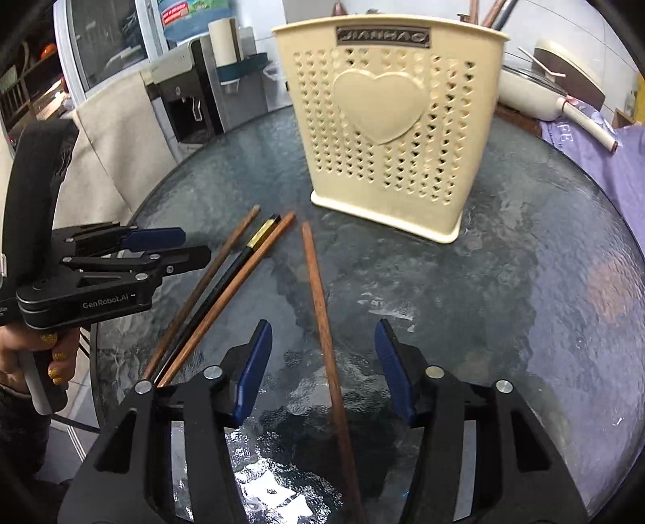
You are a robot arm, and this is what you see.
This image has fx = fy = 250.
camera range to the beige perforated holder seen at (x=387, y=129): 5 in
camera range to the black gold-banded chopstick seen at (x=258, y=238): 8 in
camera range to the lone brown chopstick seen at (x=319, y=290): 6 in
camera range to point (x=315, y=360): 5 in
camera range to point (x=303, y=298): 6 in
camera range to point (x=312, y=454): 4 in
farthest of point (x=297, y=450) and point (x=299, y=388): point (x=299, y=388)
